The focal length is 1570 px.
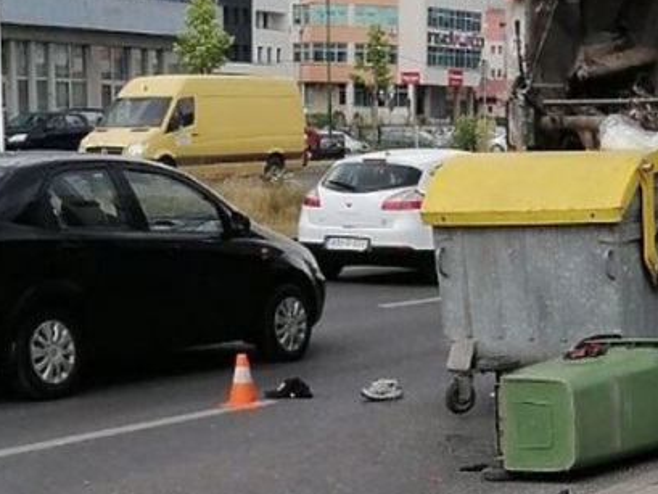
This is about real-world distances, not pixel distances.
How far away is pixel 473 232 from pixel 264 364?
3.76m

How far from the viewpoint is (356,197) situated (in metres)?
18.3

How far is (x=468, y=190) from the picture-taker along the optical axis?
8648 millimetres

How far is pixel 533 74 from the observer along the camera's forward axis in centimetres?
1009

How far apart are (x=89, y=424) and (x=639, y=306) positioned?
339 centimetres

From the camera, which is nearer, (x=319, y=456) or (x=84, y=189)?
(x=319, y=456)

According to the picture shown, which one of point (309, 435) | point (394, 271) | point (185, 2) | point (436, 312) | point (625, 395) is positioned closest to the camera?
point (625, 395)

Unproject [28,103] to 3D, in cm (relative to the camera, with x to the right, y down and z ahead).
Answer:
(-1149, -548, 6016)

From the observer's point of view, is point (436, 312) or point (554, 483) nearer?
point (554, 483)

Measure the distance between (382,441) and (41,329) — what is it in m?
2.51

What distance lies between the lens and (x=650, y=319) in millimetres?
8557

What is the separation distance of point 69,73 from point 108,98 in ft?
9.23

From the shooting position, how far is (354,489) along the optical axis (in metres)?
7.82

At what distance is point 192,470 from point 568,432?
6.63ft

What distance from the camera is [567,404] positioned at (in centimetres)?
743

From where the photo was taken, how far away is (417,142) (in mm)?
57013

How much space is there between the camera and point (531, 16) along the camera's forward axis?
398 inches

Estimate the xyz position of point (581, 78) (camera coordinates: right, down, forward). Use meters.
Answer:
(1.67, -1.12, 10.31)

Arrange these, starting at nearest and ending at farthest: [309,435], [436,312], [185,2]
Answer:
1. [309,435]
2. [436,312]
3. [185,2]

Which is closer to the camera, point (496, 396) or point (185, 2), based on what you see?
point (496, 396)

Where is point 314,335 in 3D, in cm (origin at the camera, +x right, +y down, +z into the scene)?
(-13, 77, 1364)

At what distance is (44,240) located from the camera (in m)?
10.2

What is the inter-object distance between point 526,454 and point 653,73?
3.72m
